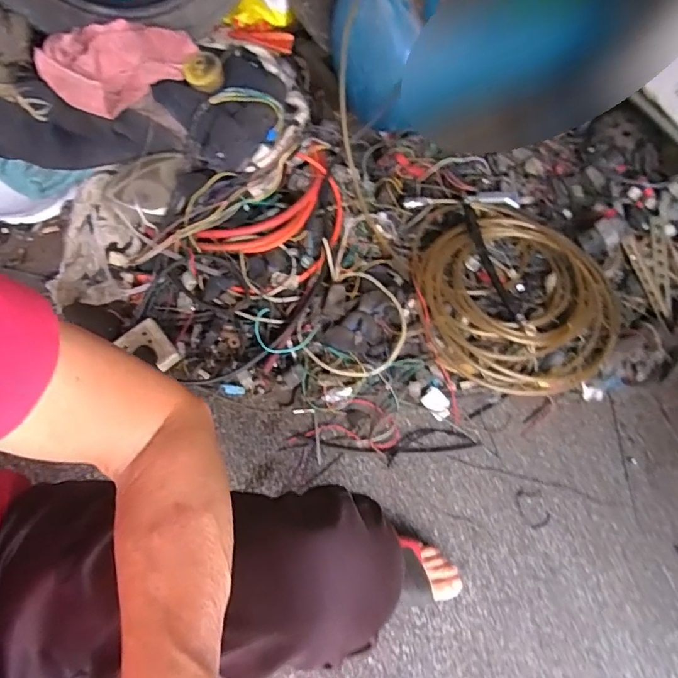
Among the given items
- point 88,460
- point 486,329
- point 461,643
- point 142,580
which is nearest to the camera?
point 142,580

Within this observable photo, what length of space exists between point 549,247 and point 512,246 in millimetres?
65

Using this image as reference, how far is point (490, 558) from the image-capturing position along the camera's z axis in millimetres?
706

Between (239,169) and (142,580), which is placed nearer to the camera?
(142,580)

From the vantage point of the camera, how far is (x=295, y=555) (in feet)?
0.897

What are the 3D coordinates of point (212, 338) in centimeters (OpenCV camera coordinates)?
(-21.5, -0.1, 84.1)

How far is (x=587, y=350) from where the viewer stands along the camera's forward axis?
0.838m

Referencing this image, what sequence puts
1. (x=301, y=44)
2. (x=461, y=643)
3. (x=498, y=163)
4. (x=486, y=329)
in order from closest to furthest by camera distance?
1. (x=461, y=643)
2. (x=486, y=329)
3. (x=498, y=163)
4. (x=301, y=44)

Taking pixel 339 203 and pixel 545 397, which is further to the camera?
pixel 339 203

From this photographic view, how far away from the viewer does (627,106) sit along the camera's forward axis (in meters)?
1.058

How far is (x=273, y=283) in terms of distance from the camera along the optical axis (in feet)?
2.823

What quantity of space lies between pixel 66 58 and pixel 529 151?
2.922ft

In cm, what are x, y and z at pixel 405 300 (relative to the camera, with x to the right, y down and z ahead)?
(11.4, -6.6, 84.4)

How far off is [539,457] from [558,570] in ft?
0.532

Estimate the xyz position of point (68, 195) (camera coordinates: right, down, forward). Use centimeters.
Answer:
(-51.9, -27.4, 94.7)

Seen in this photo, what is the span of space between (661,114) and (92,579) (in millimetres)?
1152

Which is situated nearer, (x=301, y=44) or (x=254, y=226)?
(x=254, y=226)

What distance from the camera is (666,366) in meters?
0.839

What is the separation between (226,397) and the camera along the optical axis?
0.807m

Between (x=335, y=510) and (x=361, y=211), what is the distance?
2.368 ft

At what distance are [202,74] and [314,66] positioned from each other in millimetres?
464

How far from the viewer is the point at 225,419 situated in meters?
0.793

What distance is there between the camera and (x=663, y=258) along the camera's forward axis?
917 mm
